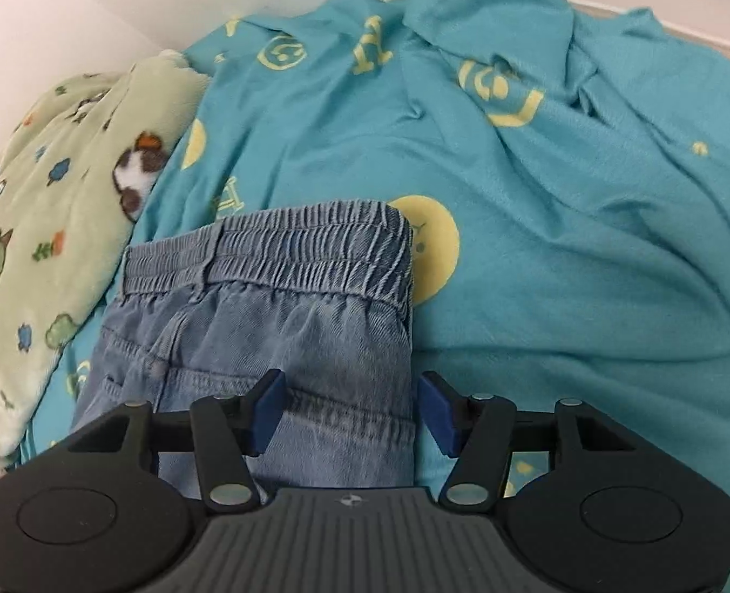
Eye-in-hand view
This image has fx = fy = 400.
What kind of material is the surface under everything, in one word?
Fabric

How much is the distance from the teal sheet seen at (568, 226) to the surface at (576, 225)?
About 0.3 cm.

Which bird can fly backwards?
The hummingbird

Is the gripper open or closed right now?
The gripper is open.

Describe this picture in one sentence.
A black two-fingered gripper is over a blue denim garment with an elastic waistband, lying on teal fabric with yellow prints next to a pale green fuzzy cloth with a cartoon print.

